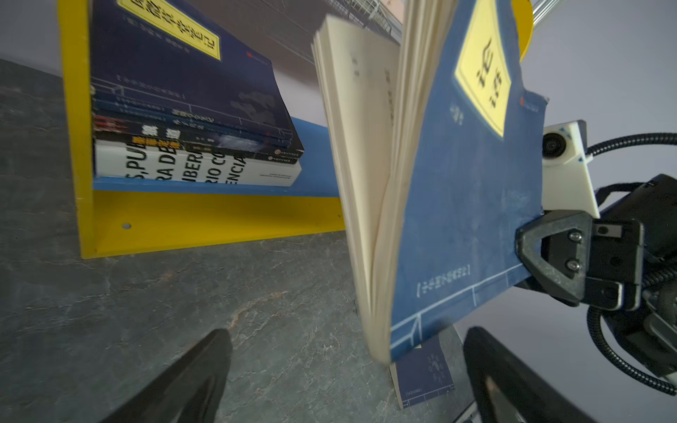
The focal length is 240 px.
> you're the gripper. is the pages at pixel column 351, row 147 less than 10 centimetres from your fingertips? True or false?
true
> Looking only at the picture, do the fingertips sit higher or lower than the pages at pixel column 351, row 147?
lower
